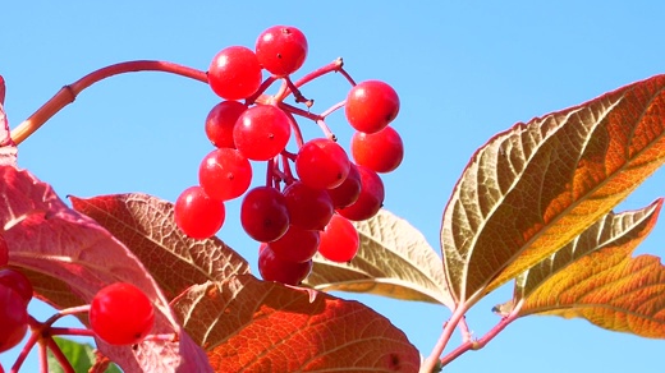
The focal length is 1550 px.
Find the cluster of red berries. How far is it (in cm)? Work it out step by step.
Location: (299, 176)
Opposite edges: (271, 28), (305, 276)
Size in pixels = sqrt((305 - 271)^2 + (276 - 28)^2) = 250 px
True size ≈ 4.5 cm
Depth = focal length * true size / size in pixels = 1550 * 4.5 / 250 = 27.9 cm
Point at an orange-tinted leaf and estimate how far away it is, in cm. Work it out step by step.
Location: (163, 240)
Opposite edges: (69, 197), (247, 272)
Size in pixels = sqrt((247 - 69)^2 + (272 - 197)^2) = 193 px
True size ≈ 3.6 cm
Depth = focal length * true size / size in pixels = 1550 * 3.6 / 193 = 28.9 cm
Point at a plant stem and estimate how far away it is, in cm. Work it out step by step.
Location: (93, 78)
Opposite edges: (12, 132), (206, 73)
Size in pixels = sqrt((206 - 12)^2 + (132 - 73)^2) = 203 px
True size ≈ 3.6 cm
Depth = focal length * true size / size in pixels = 1550 * 3.6 / 203 = 27.5 cm
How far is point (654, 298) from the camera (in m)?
0.338
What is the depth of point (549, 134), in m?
0.294
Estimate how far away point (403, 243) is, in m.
0.346
